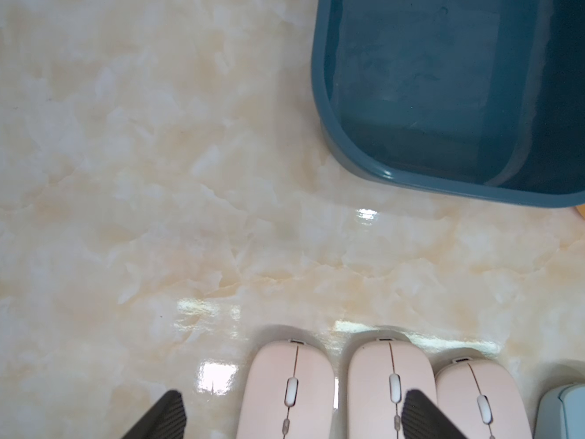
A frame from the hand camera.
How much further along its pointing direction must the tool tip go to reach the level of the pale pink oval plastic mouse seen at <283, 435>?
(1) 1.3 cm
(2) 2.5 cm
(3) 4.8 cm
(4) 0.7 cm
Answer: 3
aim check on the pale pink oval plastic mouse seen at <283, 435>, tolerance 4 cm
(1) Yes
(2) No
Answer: 2
